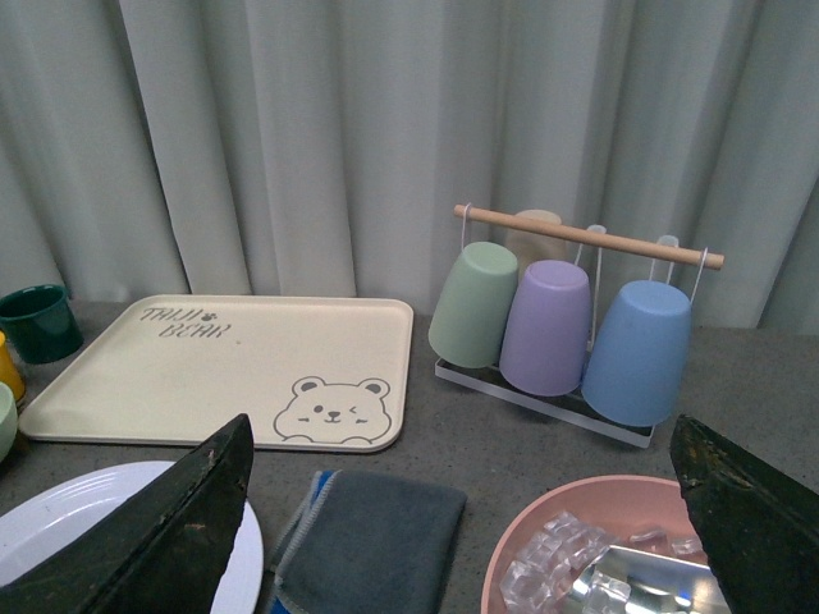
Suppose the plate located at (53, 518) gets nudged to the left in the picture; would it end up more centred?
no
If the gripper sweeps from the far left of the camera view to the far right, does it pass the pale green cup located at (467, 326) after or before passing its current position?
after
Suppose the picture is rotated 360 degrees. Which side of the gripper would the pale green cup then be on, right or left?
right
